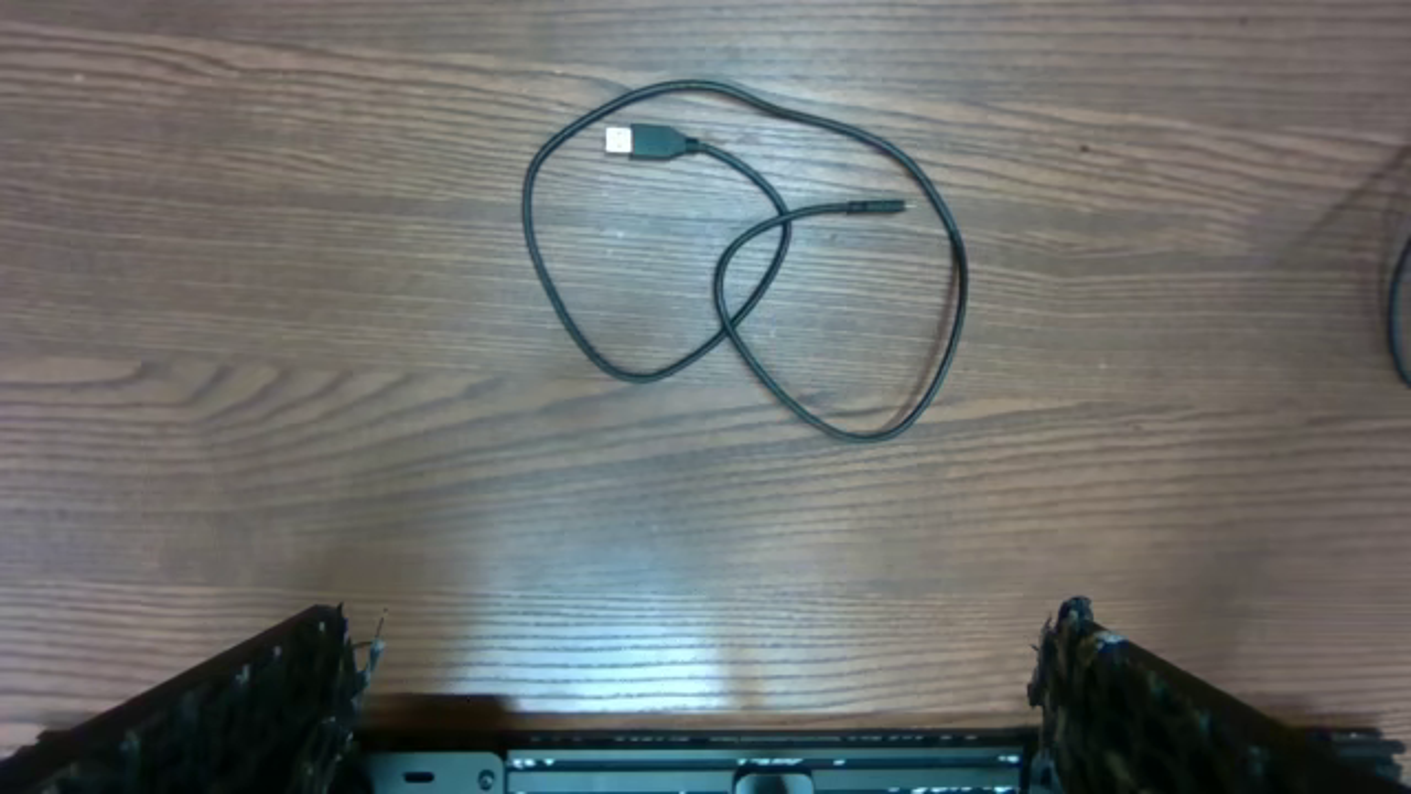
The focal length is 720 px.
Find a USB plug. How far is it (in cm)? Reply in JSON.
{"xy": [649, 142], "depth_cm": 36.7}
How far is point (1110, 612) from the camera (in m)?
0.437
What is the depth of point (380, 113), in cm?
36.2
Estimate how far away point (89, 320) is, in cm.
36.2
